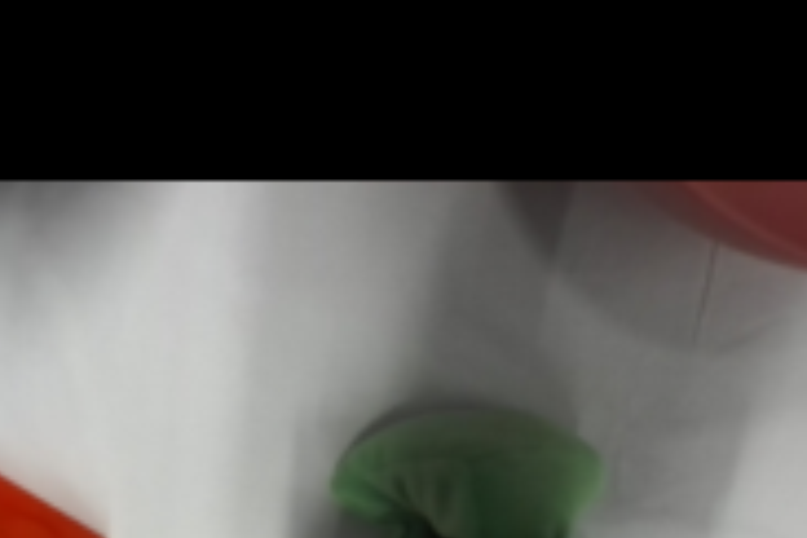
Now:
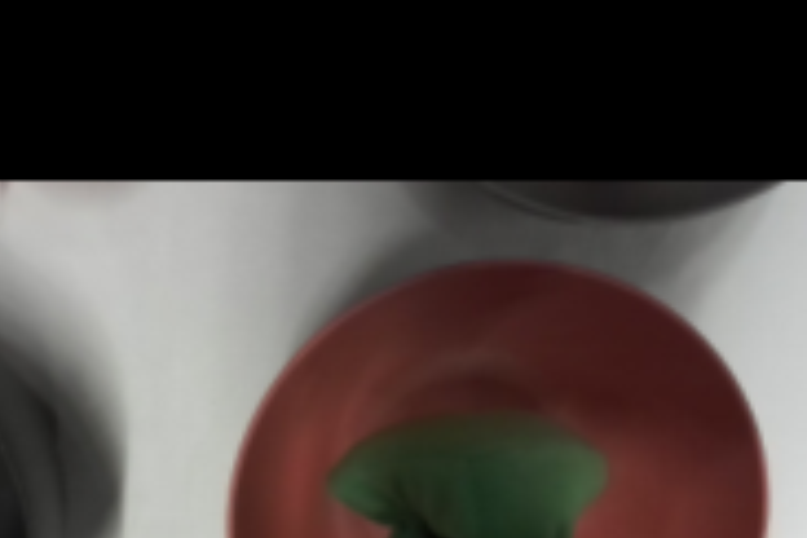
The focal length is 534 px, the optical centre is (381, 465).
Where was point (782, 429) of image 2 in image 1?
out of view
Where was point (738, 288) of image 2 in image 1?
out of view
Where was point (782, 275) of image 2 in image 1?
out of view
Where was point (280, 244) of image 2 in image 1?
out of view
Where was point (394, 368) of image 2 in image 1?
out of view
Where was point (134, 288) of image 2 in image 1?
out of view
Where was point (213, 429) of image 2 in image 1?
out of view
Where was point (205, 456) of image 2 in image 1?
out of view
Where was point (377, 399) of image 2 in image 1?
out of view
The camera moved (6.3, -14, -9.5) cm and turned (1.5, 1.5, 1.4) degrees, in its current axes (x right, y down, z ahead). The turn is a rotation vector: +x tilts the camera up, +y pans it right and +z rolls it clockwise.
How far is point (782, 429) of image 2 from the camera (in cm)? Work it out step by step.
Same point in image 1: out of view, so can't triangulate
Depth by eye ≈ 22.8 cm
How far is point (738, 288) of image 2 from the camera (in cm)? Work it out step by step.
Same point in image 1: out of view, so can't triangulate
Depth by eye ≈ 21.3 cm
